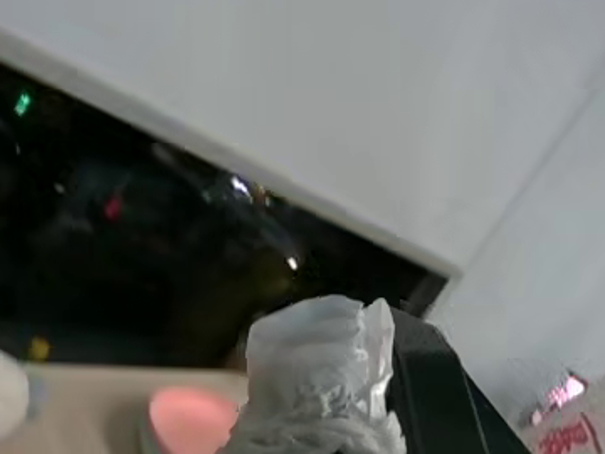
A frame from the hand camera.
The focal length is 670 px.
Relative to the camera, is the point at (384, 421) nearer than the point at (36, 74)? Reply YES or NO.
YES
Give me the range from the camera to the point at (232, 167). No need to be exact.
Roughly 94 centimeters.
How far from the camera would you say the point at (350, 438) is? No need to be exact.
It's 6 centimeters away.
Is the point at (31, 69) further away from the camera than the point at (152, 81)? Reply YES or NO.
NO
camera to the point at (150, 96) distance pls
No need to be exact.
I'd estimate 80 centimeters.
